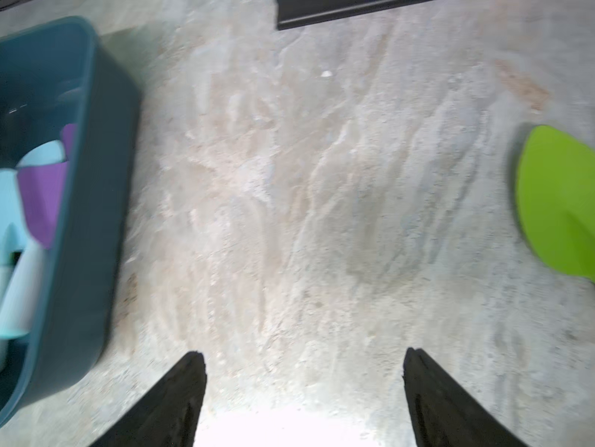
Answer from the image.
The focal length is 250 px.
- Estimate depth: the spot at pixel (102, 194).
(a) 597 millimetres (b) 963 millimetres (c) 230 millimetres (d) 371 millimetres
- c
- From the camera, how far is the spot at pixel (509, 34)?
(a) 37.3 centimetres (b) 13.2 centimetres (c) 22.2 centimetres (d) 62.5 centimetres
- c
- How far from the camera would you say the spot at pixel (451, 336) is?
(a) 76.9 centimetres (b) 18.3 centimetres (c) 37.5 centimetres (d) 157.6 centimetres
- b
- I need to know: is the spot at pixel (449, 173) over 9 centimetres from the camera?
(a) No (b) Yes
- b
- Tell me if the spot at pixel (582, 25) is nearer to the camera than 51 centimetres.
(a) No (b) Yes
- b
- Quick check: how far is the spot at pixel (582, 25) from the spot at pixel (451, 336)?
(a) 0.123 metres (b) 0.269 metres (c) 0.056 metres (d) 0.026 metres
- b
